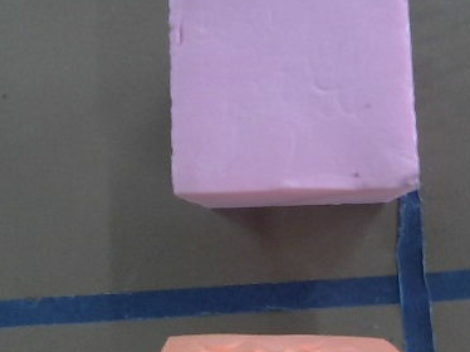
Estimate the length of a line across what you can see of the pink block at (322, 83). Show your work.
Actual size: about 6.1 cm
Endpoints: (171, 93), (411, 78)
Size in the image = sqrt((411 - 171)^2 + (93 - 78)^2) = 240 px
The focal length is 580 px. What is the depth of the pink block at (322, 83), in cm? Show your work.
Distance from the camera = focal length * actual size / size in the image = 580 * 6.1 / 240 = 14.7 cm
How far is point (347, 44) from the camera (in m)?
0.15
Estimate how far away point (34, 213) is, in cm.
21.0
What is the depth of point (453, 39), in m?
0.20
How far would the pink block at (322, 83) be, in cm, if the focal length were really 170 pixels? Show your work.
Distance from the camera = focal length * actual size / size in the image = 170 * 6.1 / 240 = 4.3 cm
